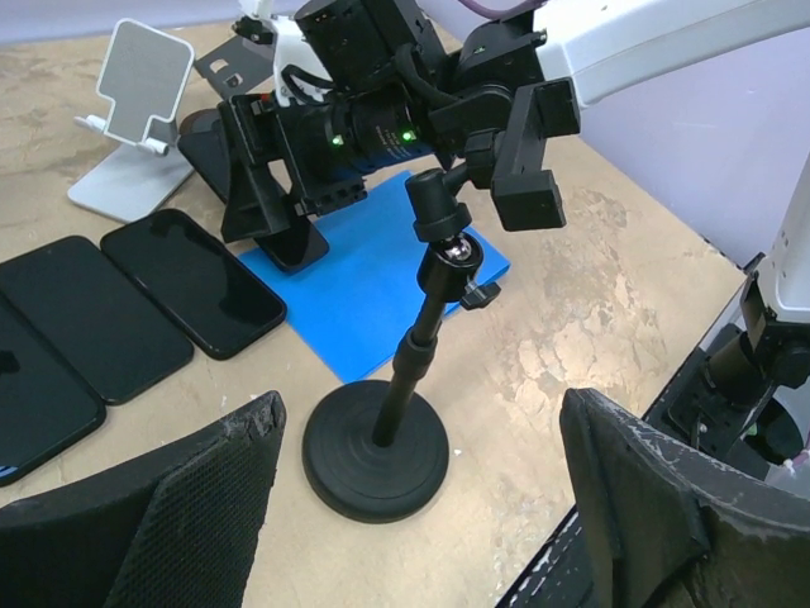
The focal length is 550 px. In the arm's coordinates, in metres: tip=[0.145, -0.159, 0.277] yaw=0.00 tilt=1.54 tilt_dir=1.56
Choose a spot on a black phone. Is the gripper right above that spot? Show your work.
Black phone: pixel (165, 252)
Going straight down, the gripper lands at: (318, 606)
Gap right in the image ≈ -0.169 m
Gap up in the image ≈ 0.252 m
Image right, in the arm's axes = (cos(yaw), sin(yaw)) = (cos(0.00), sin(0.00)) = (1.000, 0.000)
Image up, in the arm's axes = (-sin(yaw), cos(yaw)) = (0.000, 1.000)
Move = gap right × image right + gap up × image up = -0.169 × (1.000, 0.000) + 0.252 × (0.000, 1.000) = (-0.169, 0.252) m
New position = tip + move = (0.145, -0.159) + (-0.169, 0.252) = (-0.024, 0.093) m
Distance to move = √((-0.169)² + 0.252²) = 0.303 m
Lined up (within 0.02 m)? 0.303 ≥ 0.02, so no
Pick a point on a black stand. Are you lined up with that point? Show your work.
Black stand: pixel (373, 443)
Going straight down, the gripper lands at: (318, 606)
Gap right in the image ≈ 0.023 m
Gap up in the image ≈ 0.111 m
Image right, in the arm's axes = (cos(yaw), sin(yaw)) = (cos(0.00), sin(0.00)) = (1.000, 0.000)
Image up, in the arm's axes = (-sin(yaw), cos(yaw)) = (0.000, 1.000)
Move = gap right × image right + gap up × image up = 0.023 × (1.000, 0.000) + 0.111 × (0.000, 1.000) = (0.023, 0.111) m
New position = tip + move = (0.145, -0.159) + (0.023, 0.111) = (0.168, -0.048) m
Distance to move = √(0.023² + 0.111²) = 0.113 m
Lined up (within 0.02 m)? 0.113 ≥ 0.02, so no
